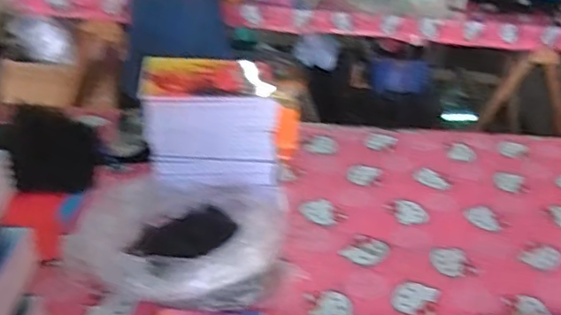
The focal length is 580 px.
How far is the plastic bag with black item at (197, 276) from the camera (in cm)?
89.6
